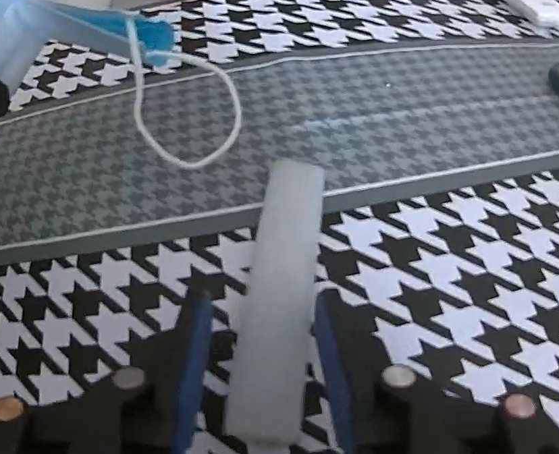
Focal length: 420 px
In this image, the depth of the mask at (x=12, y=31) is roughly 16.0 cm.
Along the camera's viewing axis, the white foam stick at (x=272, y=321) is 12.6 cm out.
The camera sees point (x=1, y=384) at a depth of 12.5 cm.
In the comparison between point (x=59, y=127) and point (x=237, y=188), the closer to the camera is point (x=237, y=188).
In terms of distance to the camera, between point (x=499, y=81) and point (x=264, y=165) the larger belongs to point (x=499, y=81).
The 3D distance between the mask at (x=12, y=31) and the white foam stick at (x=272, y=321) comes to 18.7 cm.
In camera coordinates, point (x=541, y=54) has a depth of 23.6 cm.
